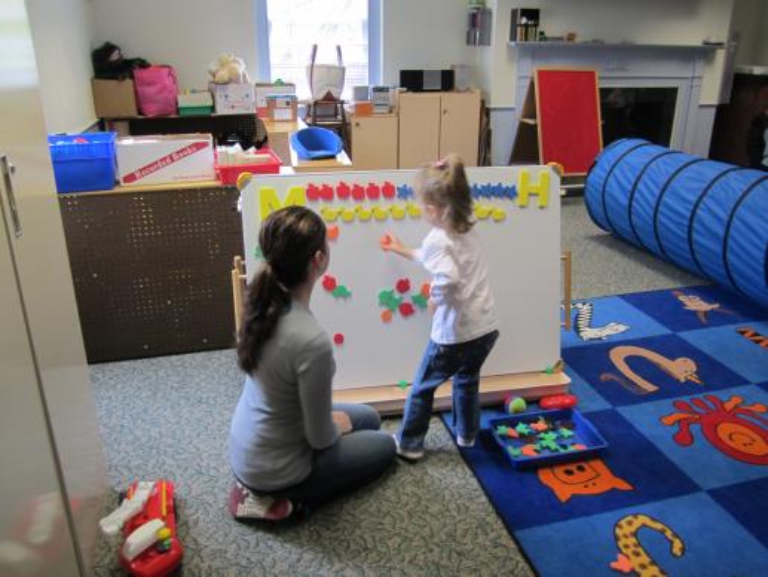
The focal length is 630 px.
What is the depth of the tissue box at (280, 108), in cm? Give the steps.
Edges: (266, 108), (297, 108)
Real size ~ 22.3 cm
Apparent size = 297 - 266 = 31 px
Distance from the camera = focal length * real size / apparent size = 630 * 22.3 / 31 = 453.2 cm
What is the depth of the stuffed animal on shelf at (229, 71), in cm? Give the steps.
Edges: (208, 70), (247, 70)
Real size ~ 30.4 cm
Apparent size = 247 - 208 = 39 px
Distance from the camera = focal length * real size / apparent size = 630 * 30.4 / 39 = 491.1 cm
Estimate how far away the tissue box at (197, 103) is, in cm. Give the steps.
Edges: (177, 103), (213, 103)
Real size ~ 27.2 cm
Apparent size = 213 - 177 = 36 px
Distance from the camera = focal length * real size / apparent size = 630 * 27.2 / 36 = 476.0 cm
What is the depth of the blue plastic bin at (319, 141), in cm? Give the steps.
Edges: (290, 144), (342, 141)
Real size ~ 27.9 cm
Apparent size = sqrt((342 - 290)**2 + (144 - 141)**2) = 52 px
Distance from the camera = focal length * real size / apparent size = 630 * 27.9 / 52 = 338.0 cm
